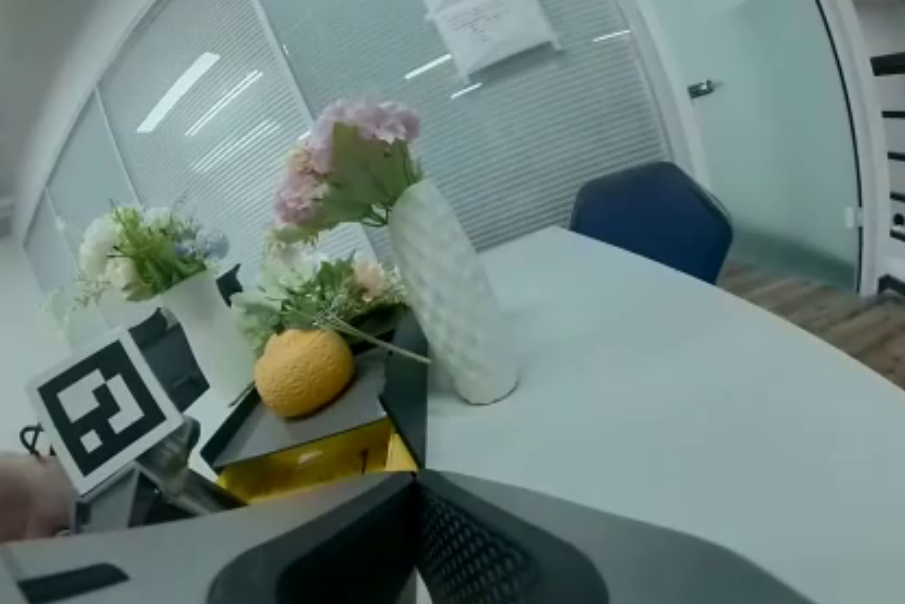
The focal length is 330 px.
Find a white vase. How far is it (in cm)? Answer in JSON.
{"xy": [441, 267], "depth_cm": 25.6}
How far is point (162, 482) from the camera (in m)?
0.130
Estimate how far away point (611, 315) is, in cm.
33.7
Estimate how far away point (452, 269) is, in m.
0.258
